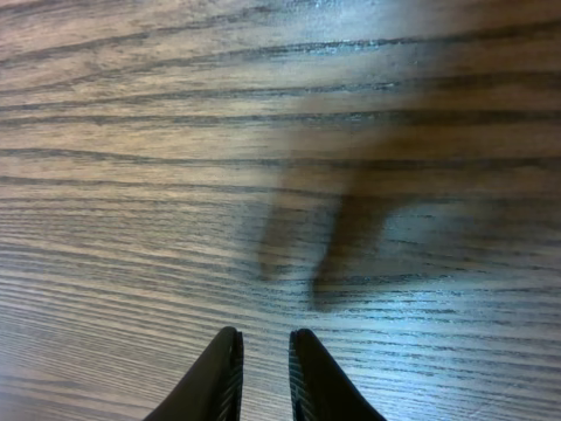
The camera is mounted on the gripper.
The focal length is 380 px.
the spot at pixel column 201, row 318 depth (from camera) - 0.12 meters
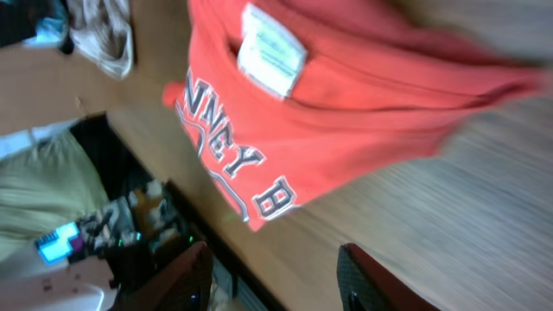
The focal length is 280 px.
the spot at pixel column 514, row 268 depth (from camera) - 0.15 meters
